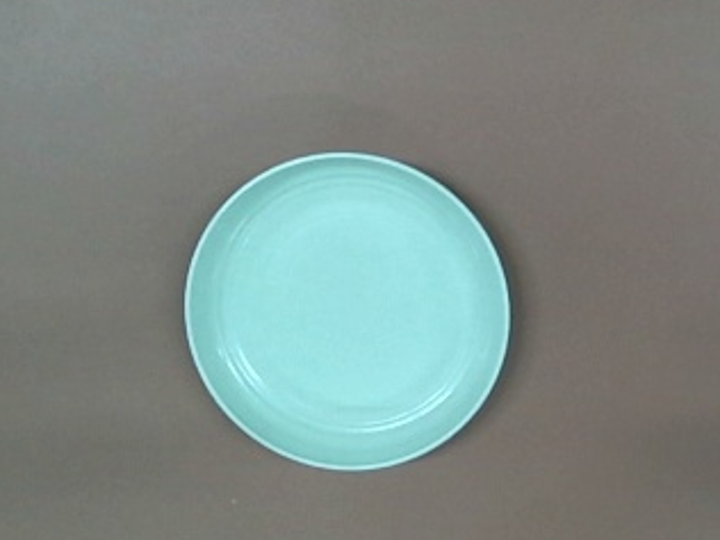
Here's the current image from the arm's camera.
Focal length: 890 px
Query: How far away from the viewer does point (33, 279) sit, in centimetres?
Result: 60.7
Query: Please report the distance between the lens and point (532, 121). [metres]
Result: 0.532
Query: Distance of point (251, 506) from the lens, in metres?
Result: 0.609
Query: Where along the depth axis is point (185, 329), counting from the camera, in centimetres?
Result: 59.5
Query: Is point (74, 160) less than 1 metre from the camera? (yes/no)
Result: yes
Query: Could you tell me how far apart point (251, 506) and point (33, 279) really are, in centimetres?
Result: 20.6
